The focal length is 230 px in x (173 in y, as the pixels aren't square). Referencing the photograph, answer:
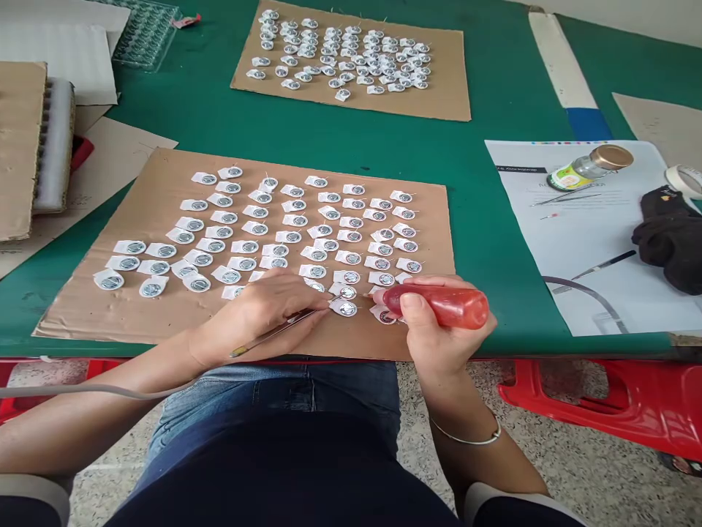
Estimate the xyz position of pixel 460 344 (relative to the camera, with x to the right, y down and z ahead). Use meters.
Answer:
(0.081, 0.081, 0.184)

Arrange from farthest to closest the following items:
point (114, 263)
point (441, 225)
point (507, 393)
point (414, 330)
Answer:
point (507, 393), point (441, 225), point (114, 263), point (414, 330)

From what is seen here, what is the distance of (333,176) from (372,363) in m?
0.412

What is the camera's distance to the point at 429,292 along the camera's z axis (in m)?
0.180

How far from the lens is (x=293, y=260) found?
26.0 centimetres

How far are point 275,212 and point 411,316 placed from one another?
0.223 meters

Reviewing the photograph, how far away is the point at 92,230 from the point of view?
0.229 meters

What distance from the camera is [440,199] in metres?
0.346

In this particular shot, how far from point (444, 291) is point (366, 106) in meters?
0.445

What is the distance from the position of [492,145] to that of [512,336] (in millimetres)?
399

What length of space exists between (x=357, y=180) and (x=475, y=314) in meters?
0.271

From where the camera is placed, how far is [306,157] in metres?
0.338

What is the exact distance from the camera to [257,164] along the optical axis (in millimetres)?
299

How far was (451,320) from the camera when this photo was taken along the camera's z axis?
0.169 meters

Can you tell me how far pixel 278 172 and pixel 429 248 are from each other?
0.813 feet

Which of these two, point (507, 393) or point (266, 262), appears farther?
point (507, 393)

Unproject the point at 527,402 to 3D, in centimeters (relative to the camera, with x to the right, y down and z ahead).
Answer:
(69.1, 73.2, 101.1)

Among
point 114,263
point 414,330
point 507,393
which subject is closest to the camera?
point 414,330

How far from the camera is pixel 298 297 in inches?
6.70

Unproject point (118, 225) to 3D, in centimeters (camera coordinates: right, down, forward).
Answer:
(-26.7, -5.7, 22.9)

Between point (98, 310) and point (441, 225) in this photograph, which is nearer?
point (98, 310)

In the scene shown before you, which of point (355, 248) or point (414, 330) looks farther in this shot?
point (355, 248)

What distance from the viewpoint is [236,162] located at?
292 millimetres
